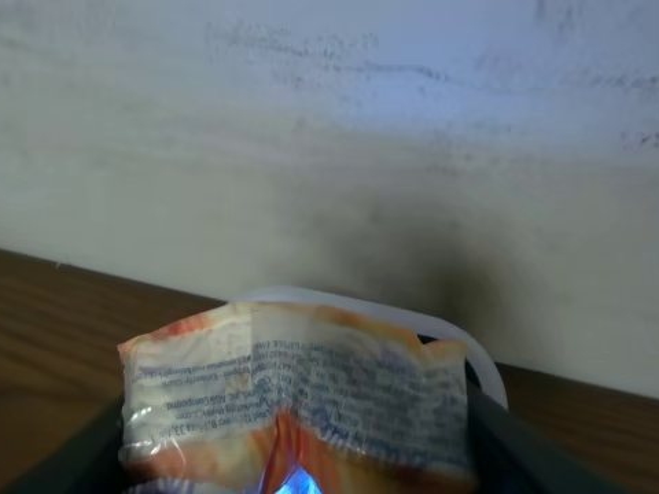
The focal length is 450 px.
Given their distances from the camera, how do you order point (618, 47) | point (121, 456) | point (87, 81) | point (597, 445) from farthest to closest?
point (597, 445) → point (87, 81) → point (618, 47) → point (121, 456)

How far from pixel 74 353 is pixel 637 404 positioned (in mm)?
270

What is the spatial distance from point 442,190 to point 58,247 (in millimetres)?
209

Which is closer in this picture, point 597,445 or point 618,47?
point 618,47

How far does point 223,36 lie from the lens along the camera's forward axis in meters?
0.13

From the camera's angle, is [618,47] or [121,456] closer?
[121,456]

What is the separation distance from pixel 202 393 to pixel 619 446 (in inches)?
8.20

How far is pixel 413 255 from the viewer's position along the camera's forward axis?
0.18 meters

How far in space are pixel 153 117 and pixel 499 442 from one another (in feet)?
0.49

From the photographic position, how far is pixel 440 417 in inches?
2.90

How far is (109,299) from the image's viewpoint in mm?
237

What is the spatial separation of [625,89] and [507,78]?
0.03m

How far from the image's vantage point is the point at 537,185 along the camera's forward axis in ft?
0.47

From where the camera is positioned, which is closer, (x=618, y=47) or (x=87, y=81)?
(x=618, y=47)

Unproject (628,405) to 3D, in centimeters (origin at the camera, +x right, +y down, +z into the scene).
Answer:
(13.6, 7.3, 21.6)

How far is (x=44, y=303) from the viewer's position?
0.23 meters

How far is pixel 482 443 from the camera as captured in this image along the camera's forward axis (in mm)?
69

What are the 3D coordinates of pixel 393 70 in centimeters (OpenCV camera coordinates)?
(1.8, -5.0, 12.9)

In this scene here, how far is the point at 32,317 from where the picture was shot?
0.23 m

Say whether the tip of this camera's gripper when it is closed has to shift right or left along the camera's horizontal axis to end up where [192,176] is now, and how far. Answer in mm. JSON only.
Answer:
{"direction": "left", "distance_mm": 46}

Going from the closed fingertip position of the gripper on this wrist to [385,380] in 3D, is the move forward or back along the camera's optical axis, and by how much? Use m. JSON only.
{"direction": "back", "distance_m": 0.021}

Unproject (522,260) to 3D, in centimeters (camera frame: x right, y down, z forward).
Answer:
(6.9, 0.5, 16.8)

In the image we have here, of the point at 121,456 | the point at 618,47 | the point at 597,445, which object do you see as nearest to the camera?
the point at 121,456

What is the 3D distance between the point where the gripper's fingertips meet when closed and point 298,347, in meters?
0.03

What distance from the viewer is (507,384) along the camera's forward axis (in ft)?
0.72

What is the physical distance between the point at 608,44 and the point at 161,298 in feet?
0.72

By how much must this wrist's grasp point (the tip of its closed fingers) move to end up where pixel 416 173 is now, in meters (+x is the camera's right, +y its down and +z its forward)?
(0.038, -0.059, 0.057)
